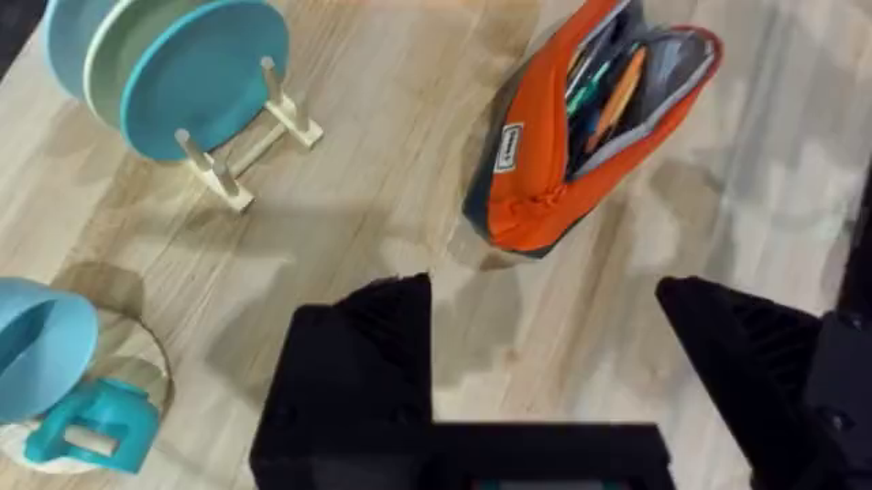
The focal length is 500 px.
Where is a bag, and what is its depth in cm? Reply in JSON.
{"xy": [538, 150], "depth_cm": 32.3}
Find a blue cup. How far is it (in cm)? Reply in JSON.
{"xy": [49, 360], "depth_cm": 22.7}
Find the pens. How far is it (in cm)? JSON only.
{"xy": [593, 90], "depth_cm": 39.2}
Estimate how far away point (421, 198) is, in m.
0.385
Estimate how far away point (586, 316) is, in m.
0.410
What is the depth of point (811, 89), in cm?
49.6
